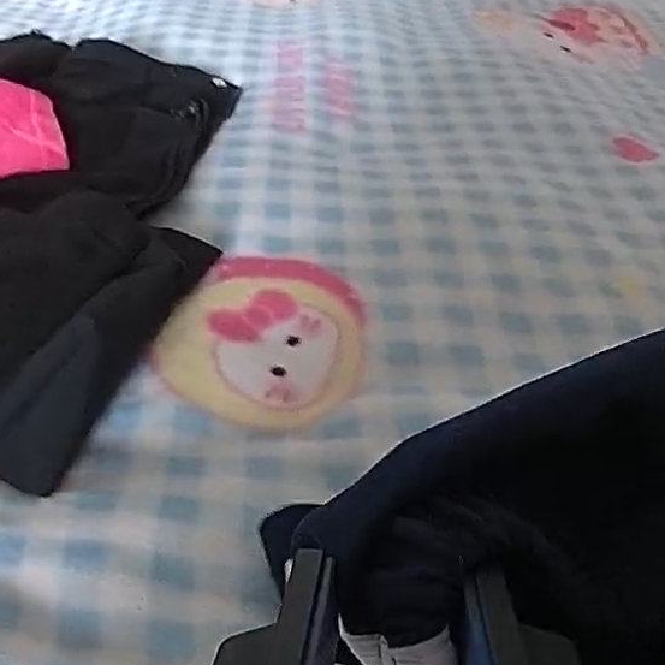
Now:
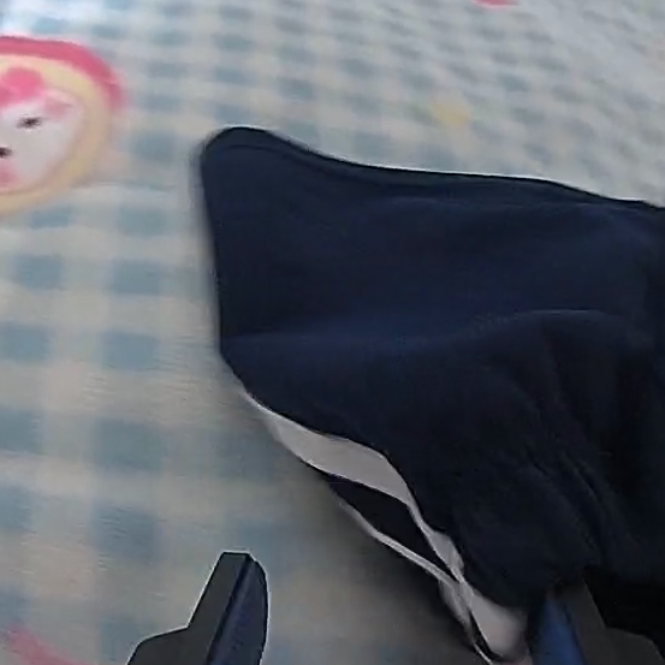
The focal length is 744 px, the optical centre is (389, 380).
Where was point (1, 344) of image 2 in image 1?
hidden
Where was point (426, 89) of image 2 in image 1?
[605, 263]
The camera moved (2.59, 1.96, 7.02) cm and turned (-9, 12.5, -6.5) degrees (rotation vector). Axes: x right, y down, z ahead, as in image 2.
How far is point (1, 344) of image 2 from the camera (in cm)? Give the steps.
Match in image 1: hidden, so can't triangulate
Depth by eye ≈ 18.4 cm
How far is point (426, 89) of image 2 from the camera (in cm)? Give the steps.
Match in image 1: (605, 263)
Lens distortion: too large to triangulate
Depth by eye ≈ 34.3 cm
